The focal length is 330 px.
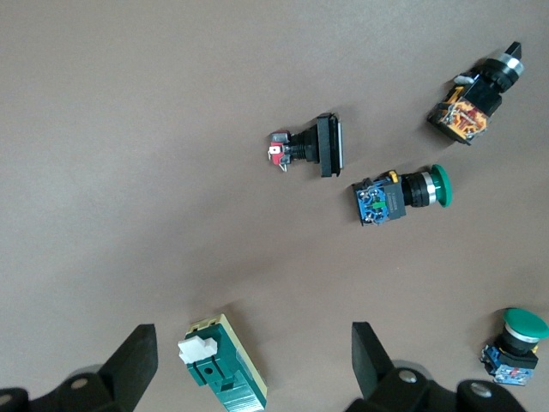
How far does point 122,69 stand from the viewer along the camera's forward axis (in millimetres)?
285

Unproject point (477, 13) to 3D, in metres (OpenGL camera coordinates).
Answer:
(0.157, 0.152, -0.257)

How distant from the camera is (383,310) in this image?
0.35m

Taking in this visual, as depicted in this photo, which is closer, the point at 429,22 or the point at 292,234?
the point at 429,22

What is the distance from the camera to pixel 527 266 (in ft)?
1.07

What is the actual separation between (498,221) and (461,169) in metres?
0.07

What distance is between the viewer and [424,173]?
0.28 m

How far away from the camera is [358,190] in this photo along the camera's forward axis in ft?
0.95

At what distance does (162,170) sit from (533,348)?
0.42 meters

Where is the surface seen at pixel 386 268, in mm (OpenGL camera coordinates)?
(111, -62, -336)

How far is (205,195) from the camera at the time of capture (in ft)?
1.05

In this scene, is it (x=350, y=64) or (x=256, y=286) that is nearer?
(x=350, y=64)

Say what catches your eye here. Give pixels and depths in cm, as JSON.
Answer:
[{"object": "green-capped button", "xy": [403, 196], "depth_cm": 28.2}, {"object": "switch", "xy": [218, 365], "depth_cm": 33.4}]

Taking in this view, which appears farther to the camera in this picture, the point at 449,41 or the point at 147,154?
the point at 147,154

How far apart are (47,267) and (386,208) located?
35.6cm

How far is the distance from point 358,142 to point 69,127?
26.6 cm

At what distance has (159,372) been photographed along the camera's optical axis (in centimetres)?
40.1

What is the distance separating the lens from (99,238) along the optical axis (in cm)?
34.1
